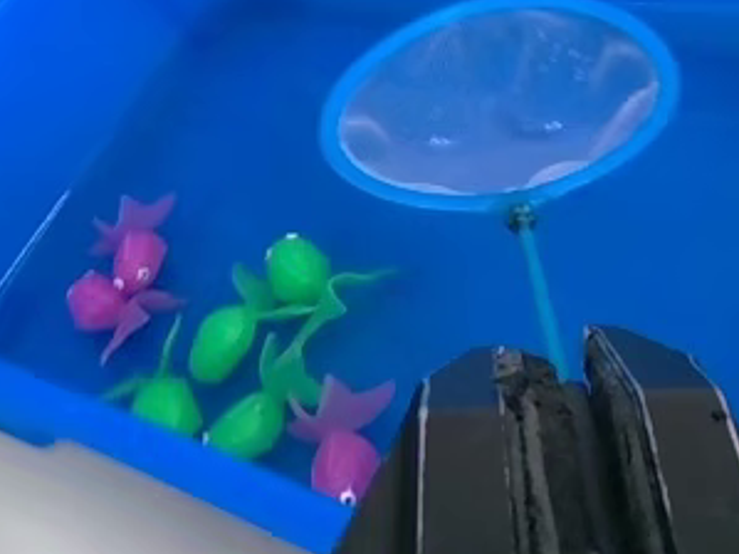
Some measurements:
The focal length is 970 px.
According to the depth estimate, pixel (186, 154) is 35 cm from the camera.
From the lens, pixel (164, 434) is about 22 cm away.
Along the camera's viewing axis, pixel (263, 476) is 20 cm out.
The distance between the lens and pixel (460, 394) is 8 cm.
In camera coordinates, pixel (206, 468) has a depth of 21 cm.
